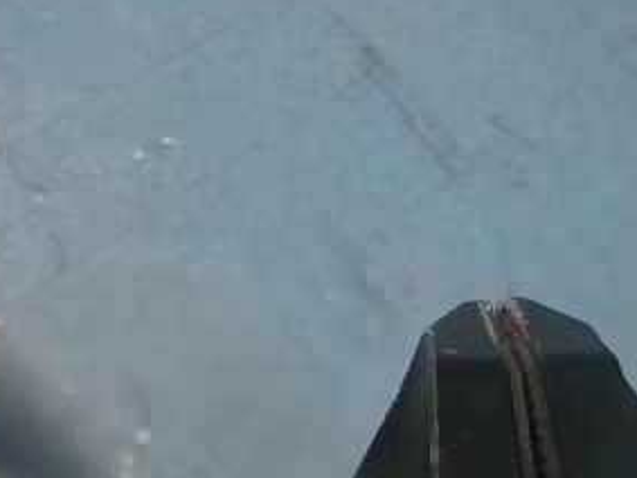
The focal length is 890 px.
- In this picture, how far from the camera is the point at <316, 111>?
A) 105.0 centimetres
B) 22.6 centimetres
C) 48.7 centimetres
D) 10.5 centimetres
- B) 22.6 centimetres
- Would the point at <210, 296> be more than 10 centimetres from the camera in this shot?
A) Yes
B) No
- A) Yes
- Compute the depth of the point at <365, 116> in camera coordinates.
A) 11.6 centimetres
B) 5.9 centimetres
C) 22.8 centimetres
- C) 22.8 centimetres
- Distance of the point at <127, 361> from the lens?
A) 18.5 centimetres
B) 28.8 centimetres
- A) 18.5 centimetres
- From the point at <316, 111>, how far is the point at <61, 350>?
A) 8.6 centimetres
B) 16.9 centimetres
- A) 8.6 centimetres
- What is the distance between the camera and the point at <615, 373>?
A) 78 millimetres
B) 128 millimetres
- A) 78 millimetres
